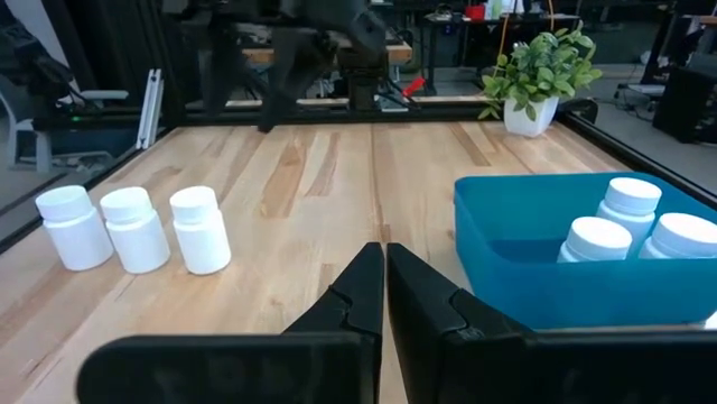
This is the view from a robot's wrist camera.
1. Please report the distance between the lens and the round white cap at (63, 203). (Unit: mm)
307
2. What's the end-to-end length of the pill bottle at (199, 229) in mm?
79
